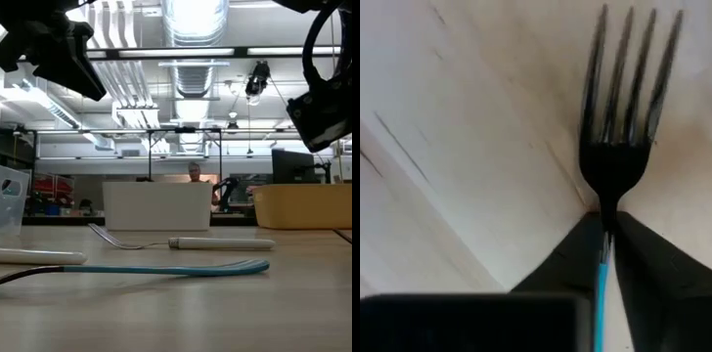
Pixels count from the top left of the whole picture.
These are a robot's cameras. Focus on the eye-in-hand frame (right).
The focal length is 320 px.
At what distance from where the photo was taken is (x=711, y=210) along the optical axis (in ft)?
0.267

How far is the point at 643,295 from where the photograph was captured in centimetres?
7.0

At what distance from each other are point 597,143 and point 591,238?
0.079 ft

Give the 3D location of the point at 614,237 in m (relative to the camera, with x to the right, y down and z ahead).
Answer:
(0.023, 0.018, 0.090)

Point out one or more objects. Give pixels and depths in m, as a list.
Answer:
- teal-handled fork (614,165): 0.081 m

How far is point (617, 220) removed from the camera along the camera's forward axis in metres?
0.088

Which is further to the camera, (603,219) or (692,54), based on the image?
(603,219)

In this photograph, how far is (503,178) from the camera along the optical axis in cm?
8.4

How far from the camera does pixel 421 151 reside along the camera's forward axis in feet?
0.275

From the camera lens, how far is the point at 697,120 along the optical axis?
0.235ft

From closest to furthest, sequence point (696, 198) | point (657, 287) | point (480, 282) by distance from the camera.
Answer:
point (657, 287) < point (696, 198) < point (480, 282)

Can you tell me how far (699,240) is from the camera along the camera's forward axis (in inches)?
3.38

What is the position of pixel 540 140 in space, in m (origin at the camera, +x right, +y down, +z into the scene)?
(0.001, -0.009, 0.079)

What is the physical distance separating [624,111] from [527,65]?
2.5cm

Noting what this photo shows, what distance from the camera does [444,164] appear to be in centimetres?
8.5

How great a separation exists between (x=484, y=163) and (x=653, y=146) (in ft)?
0.141

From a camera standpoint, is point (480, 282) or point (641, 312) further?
point (480, 282)
